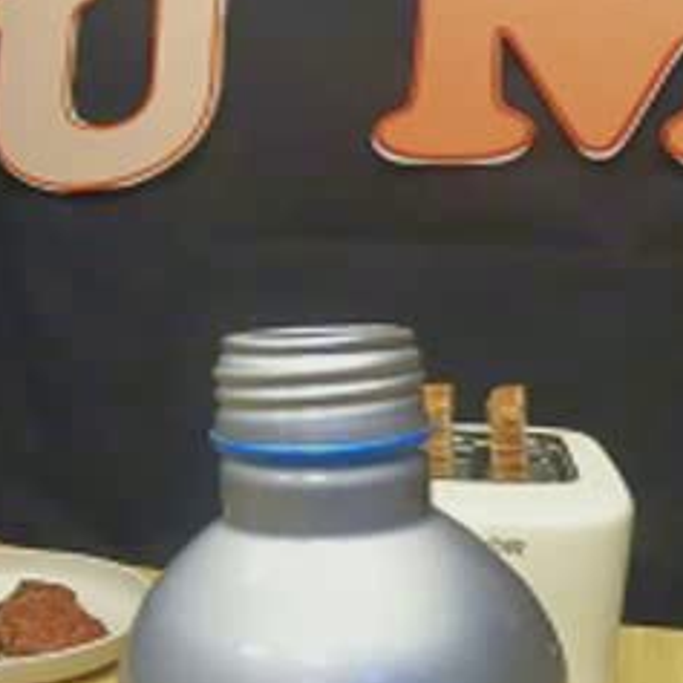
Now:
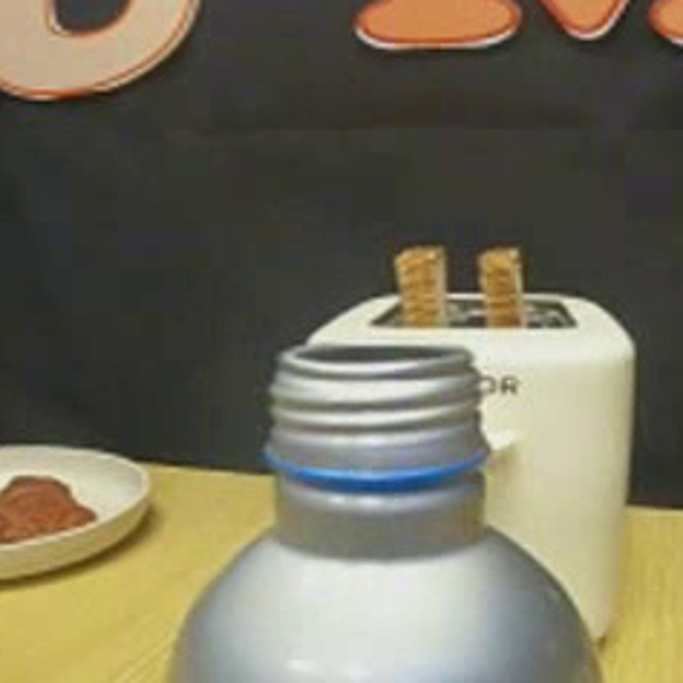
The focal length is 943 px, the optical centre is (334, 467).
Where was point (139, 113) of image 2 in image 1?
[152, 211]
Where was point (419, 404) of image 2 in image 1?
moved
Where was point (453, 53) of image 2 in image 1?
[466, 169]
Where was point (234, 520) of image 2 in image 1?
hidden
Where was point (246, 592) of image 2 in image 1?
moved
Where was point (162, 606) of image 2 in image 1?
out of view
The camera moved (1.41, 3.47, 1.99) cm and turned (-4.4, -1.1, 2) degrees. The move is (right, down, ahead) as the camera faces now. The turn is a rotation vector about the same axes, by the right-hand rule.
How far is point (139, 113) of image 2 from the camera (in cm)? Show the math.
Match in image 1: (152, 211)
Lens distortion: too large to triangulate
Estimated depth ≈ 72.6 cm
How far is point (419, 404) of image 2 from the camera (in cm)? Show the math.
Match in image 1: it moved, so can't triangulate
Estimated depth ≈ 12.2 cm
